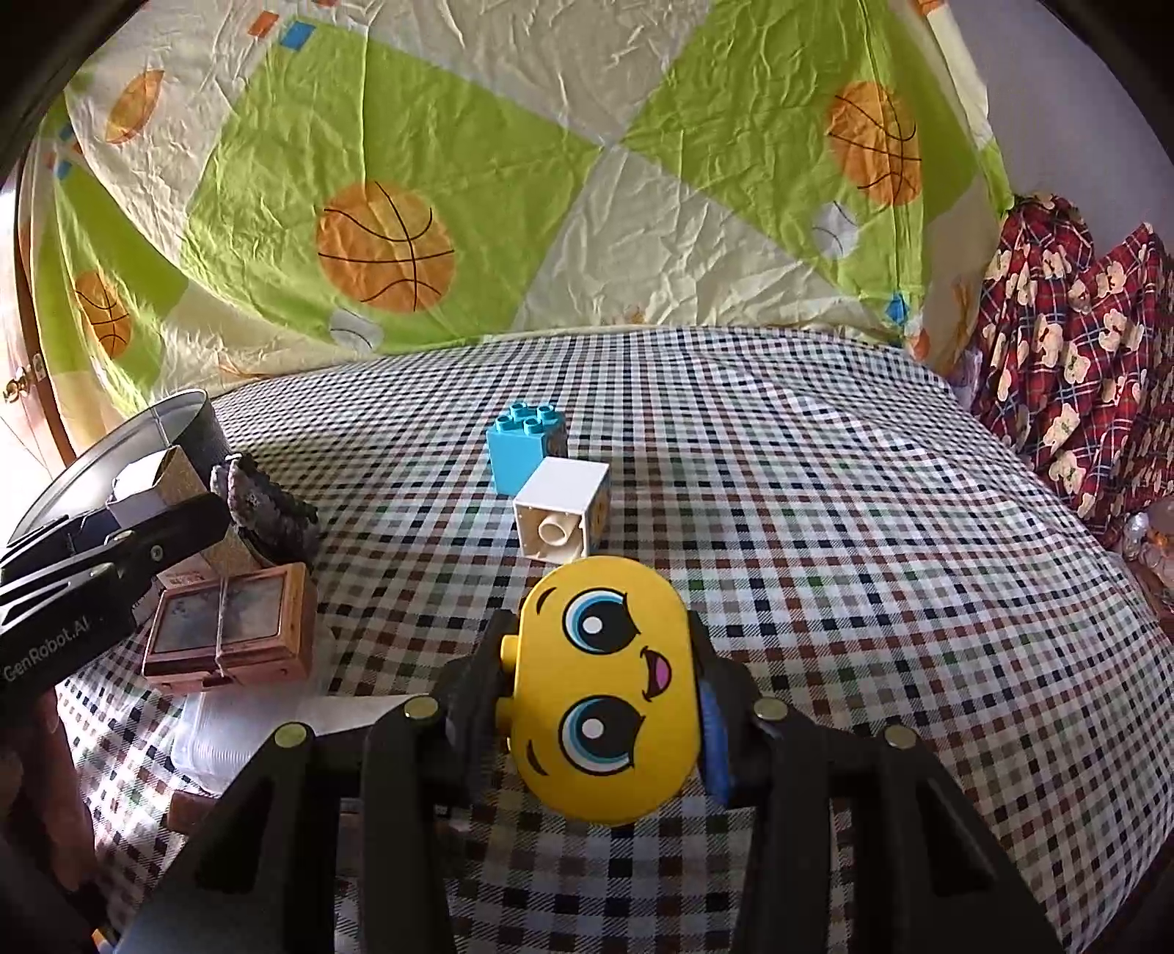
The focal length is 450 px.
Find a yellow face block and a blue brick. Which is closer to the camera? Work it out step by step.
Yellow face block: at (601, 713), depth: about 8.3 cm
Blue brick: at (523, 435), depth: about 21.7 cm
Depths: 8.3 < 21.7
Closer: yellow face block
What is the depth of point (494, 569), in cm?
19.6
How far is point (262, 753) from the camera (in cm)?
5.4
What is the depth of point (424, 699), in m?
0.076
